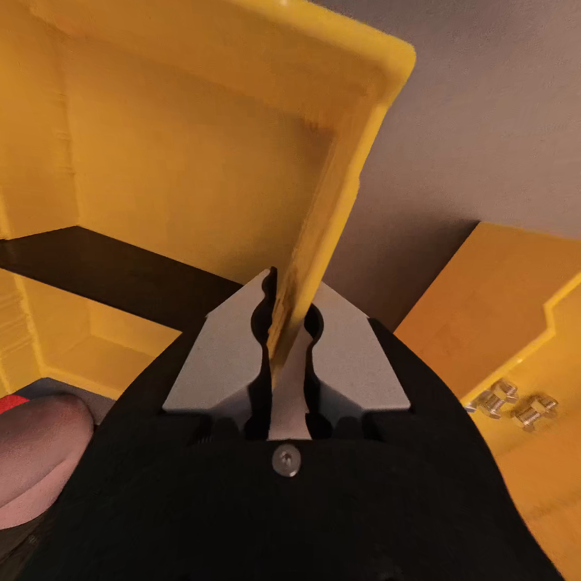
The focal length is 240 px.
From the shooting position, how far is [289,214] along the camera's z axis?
0.589 ft

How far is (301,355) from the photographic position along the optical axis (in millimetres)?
249

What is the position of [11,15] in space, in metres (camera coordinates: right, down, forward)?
(-0.147, -0.145, 0.128)

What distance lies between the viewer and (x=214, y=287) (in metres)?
0.194

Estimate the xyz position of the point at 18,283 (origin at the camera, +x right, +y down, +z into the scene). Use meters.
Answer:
(-0.202, -0.005, 0.181)

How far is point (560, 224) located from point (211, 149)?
9.43 inches

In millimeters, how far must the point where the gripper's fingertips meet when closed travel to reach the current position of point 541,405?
260

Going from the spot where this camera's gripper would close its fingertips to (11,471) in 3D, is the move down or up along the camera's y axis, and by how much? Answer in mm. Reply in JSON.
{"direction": "down", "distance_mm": 207}

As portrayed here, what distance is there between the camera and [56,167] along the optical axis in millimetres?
176

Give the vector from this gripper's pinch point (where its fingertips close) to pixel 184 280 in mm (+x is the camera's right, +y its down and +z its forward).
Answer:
(-82, 7, 38)

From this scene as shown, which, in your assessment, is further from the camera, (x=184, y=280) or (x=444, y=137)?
(x=184, y=280)

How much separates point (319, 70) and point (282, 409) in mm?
303

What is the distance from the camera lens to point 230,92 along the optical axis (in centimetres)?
14.8

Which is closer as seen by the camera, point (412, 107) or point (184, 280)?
point (412, 107)

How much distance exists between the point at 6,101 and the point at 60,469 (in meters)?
0.403

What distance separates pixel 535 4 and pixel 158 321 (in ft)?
0.853

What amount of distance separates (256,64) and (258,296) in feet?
0.326

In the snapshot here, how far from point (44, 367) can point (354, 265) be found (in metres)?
0.295

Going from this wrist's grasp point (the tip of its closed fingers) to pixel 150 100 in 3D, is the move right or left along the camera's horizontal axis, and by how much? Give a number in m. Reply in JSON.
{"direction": "left", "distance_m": 0.089}

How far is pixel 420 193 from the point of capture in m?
0.166

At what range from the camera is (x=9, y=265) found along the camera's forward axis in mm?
148

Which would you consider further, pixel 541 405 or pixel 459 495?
pixel 541 405

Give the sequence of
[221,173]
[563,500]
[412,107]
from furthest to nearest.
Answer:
[563,500], [221,173], [412,107]

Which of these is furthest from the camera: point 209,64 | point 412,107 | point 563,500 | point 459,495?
point 563,500

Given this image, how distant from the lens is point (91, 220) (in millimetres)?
204

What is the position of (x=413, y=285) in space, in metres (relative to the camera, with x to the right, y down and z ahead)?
(0.099, -0.004, 0.197)

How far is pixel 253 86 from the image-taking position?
0.426 feet
